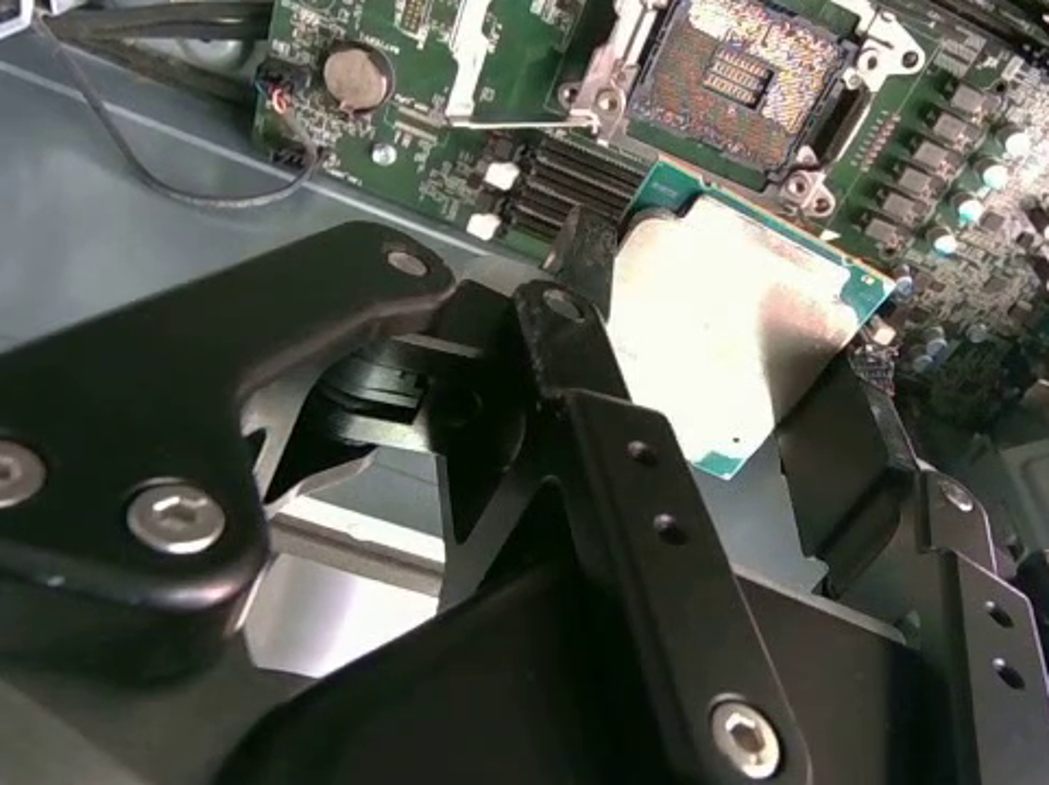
Question: What does the chip at (742, 75) measure across?
Answer: Maybe 5.9 centimetres.

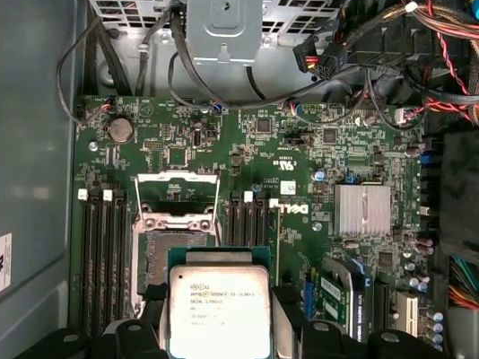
Question: What does the finned silver heatsink at (362, 205) measure across?
Answer: Maybe 4.6 centimetres.

